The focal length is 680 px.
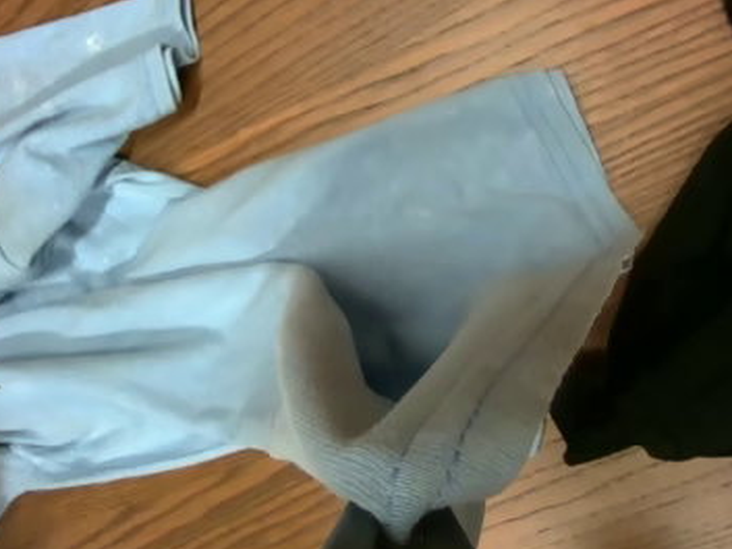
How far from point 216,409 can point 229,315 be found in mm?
50

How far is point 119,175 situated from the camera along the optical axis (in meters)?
0.361

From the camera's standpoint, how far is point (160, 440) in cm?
37.5

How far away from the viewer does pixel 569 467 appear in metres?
0.323

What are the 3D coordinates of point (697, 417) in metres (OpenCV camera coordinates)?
(0.134, 0.058, 0.263)

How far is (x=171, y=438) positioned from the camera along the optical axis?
37.2 centimetres

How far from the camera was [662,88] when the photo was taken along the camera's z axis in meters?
0.287

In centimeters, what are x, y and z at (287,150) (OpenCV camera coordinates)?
(-3.9, -6.2, 34.2)

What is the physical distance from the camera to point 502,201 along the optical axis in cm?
31.2

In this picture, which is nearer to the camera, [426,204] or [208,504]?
[426,204]

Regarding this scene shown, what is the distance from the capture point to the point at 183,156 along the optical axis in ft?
1.179

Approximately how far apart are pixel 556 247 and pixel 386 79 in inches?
4.45

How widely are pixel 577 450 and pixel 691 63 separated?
177mm

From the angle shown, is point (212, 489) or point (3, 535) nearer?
point (212, 489)

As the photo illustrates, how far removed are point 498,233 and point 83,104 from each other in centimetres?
22.4

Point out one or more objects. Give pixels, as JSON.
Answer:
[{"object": "shirt", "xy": [424, 442]}]

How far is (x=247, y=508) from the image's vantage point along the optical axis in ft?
1.251
